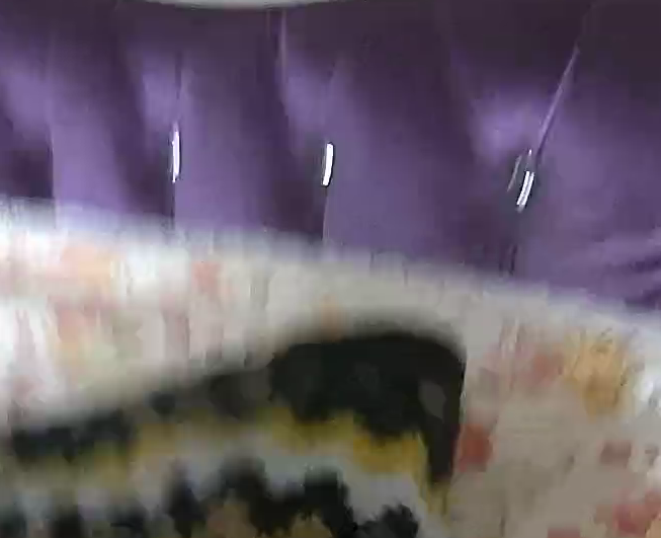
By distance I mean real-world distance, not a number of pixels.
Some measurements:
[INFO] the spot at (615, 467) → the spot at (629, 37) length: 16.1cm.
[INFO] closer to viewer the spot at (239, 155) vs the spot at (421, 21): The spot at (421, 21).
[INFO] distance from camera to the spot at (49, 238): 41.1cm.
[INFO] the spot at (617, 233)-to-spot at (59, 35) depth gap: 12.4cm.
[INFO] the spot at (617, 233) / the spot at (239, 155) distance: 19.4cm.
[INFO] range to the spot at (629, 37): 27.2cm.
